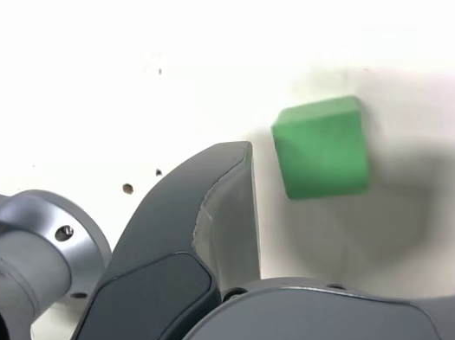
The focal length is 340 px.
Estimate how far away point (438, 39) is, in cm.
16.1
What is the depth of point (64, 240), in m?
0.250
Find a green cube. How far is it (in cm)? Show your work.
Pixel: (322, 146)
Opposite edges: (276, 153), (367, 143)
Size in pixels = √((367 − 276)² + (153 − 143)²) = 92 px
Actual size ≈ 4.1 cm
Distance = focal length × actual size / size in pixels = 340 × 4.1 / 92 = 15.2 cm
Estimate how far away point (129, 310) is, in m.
0.064
